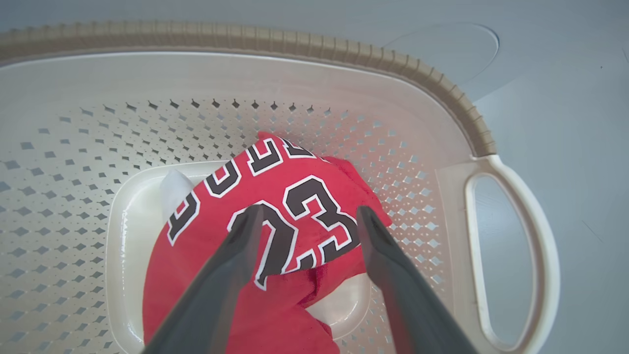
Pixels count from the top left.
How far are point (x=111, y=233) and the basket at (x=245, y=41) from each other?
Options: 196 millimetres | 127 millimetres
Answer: 196 millimetres
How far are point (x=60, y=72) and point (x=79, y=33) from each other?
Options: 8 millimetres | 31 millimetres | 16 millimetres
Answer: 31 millimetres
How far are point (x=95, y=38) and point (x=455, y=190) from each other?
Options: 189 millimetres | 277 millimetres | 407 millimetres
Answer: 189 millimetres
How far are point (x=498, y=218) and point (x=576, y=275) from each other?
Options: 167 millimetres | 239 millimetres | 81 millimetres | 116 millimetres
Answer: 167 millimetres
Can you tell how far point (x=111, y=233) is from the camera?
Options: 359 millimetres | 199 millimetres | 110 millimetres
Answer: 199 millimetres
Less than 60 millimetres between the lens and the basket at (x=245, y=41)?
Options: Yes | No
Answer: No
